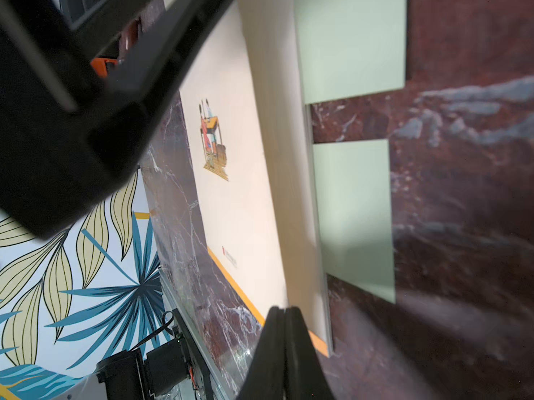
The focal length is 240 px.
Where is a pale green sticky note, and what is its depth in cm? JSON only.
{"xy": [352, 164], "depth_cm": 8.5}
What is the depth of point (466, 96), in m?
0.06
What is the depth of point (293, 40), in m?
0.09
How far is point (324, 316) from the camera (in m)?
0.11
